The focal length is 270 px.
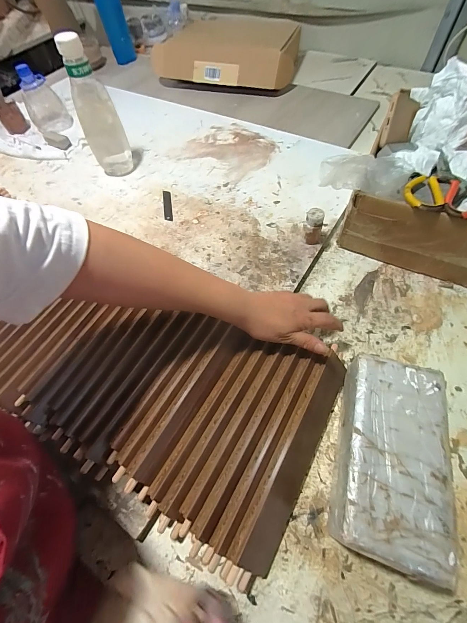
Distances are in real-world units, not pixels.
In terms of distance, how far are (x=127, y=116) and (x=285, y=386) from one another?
975mm

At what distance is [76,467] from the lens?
335mm

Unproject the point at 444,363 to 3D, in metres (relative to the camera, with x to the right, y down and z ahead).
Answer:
(0.310, 0.077, 0.400)

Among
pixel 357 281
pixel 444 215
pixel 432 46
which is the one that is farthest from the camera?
pixel 432 46

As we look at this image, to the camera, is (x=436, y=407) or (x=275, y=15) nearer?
(x=436, y=407)

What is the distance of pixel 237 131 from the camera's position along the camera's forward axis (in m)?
0.73

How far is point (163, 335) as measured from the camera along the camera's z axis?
14.69 inches

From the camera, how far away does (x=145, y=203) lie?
0.60 metres

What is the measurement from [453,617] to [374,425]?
7.46 inches

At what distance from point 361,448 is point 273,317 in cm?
16.9

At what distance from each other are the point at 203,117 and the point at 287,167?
13.09 inches

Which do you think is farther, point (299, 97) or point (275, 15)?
point (275, 15)

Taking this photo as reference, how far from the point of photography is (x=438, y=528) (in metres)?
0.25

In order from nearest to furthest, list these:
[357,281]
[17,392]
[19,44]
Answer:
[17,392] → [357,281] → [19,44]

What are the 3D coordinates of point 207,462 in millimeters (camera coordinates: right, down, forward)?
(-30, 173, 308)

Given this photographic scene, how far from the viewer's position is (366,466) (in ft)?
0.92

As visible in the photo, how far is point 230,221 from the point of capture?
0.56m

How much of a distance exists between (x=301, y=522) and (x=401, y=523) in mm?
107

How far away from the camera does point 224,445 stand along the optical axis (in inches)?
12.46

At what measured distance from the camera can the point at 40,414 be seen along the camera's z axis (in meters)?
0.33

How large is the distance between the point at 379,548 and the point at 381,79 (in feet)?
3.88

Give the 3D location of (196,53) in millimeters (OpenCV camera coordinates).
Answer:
(-111, -779, 834)

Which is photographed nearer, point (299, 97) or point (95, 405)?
point (95, 405)
